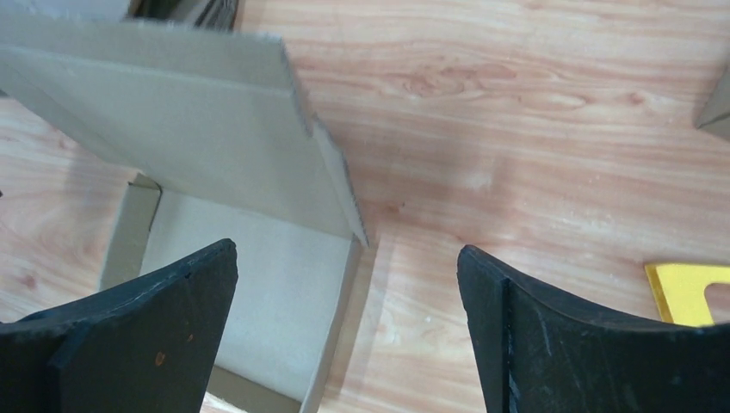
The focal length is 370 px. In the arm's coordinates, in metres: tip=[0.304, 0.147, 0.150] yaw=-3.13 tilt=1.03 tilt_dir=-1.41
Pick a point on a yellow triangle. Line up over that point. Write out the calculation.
Yellow triangle: pixel (680, 281)
Spot straight below the gripper: (397, 252)
Offset right in the picture ≈ 0.175 m
Offset up in the picture ≈ -0.019 m
Picture right, in the arm's axes = (cos(yaw), sin(yaw)) = (cos(-3.13), sin(-3.13)) = (-1.000, -0.012)
Picture up, in the arm's axes = (-sin(yaw), cos(yaw)) = (0.012, -1.000)
Move = offset right * picture right + offset up * picture up = 0.175 * (-1.000, -0.012) + (-0.019) * (0.012, -1.000) = (-0.175, 0.017) m
New position = tip + move = (0.304, 0.147) + (-0.175, 0.017) = (0.129, 0.164) m
Distance to move = sqrt((-0.175)^2 + 0.017^2) = 0.176 m
Already lined up (within 0.02 m)? 0.176 >= 0.02, so no
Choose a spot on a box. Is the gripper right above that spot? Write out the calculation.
Box: pixel (176, 98)
Spot straight below the gripper: (397, 252)
Offset right in the picture ≈ -0.080 m
Offset up in the picture ≈ 0.069 m
Picture right, in the arm's axes = (cos(yaw), sin(yaw)) = (cos(-3.13), sin(-3.13)) = (-1.000, -0.012)
Picture up, in the arm's axes = (-sin(yaw), cos(yaw)) = (0.012, -1.000)
Move = offset right * picture right + offset up * picture up = -0.080 * (-1.000, -0.012) + 0.069 * (0.012, -1.000) = (0.081, -0.068) m
New position = tip + move = (0.304, 0.147) + (0.081, -0.068) = (0.385, 0.079) m
Distance to move = sqrt(0.081^2 + (-0.068)^2) = 0.106 m
Lined up (within 0.02 m)? 0.106 >= 0.02, so no
